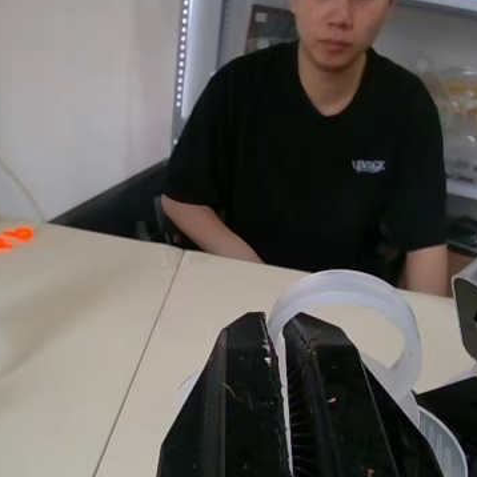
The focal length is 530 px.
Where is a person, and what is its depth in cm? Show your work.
Pixel: (333, 167)
Edge pixels: (183, 130), (441, 130)
Size in the image = 441 − 183 = 258 px
True size ≈ 47.2 cm
Depth = focal length × true size ÷ size in the image = 530 × 47.2 ÷ 258 = 97.0 cm
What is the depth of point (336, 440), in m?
0.063
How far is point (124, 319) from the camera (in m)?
0.532
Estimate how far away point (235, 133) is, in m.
0.952
